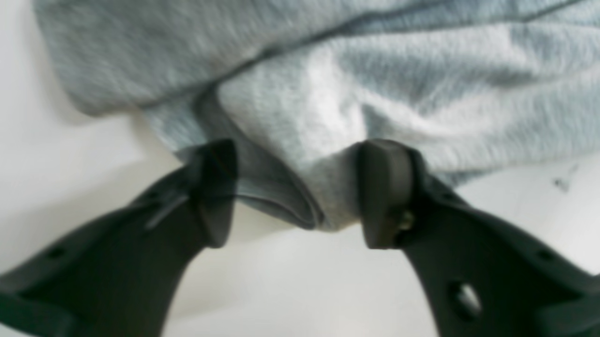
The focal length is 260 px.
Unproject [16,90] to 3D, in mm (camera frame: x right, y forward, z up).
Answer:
(-138, 118, 39)

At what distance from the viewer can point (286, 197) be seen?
0.12 meters

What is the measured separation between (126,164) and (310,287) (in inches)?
4.93

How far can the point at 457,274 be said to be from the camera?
0.07m

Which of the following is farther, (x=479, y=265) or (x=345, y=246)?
(x=345, y=246)

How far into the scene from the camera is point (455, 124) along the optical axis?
111 millimetres

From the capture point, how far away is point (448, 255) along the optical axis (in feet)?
0.23

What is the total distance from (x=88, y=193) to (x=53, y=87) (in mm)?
54

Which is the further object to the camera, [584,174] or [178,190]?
[584,174]

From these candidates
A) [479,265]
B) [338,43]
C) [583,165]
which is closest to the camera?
[479,265]

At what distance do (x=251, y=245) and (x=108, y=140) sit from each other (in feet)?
0.30

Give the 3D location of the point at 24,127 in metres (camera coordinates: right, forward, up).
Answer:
(-0.140, 0.124, 0.022)

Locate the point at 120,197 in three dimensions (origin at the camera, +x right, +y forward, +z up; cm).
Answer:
(-10.0, 13.7, -1.4)

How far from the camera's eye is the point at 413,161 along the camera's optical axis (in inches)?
3.12

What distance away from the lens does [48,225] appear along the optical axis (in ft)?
0.47

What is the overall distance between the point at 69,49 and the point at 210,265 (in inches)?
4.87

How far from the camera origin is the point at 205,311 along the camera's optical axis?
0.17 m

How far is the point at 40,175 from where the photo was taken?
0.436 ft

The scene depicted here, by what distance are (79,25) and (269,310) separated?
176mm

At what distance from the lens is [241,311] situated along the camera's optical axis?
166mm

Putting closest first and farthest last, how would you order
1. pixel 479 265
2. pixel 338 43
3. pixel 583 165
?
1. pixel 479 265
2. pixel 338 43
3. pixel 583 165

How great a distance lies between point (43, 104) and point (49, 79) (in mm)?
13

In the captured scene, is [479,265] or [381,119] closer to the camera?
[479,265]
